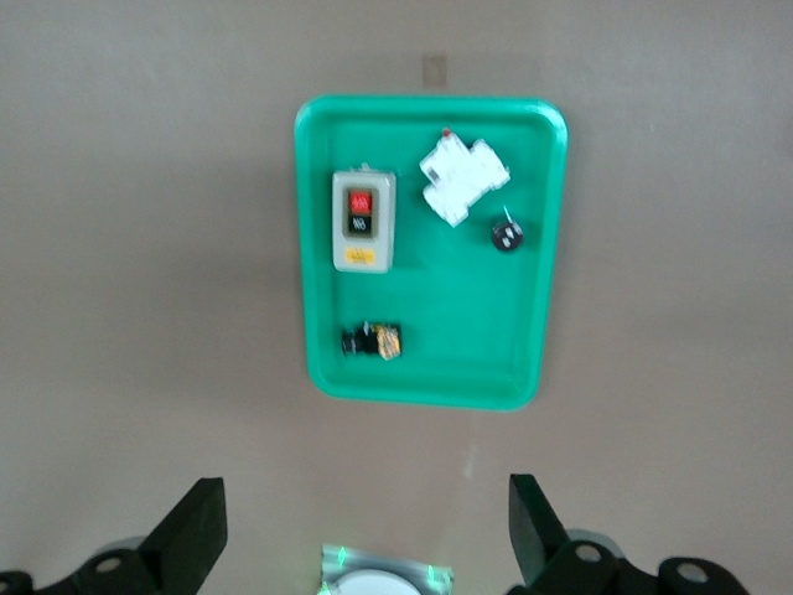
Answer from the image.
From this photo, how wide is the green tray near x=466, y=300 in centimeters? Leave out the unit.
26.1
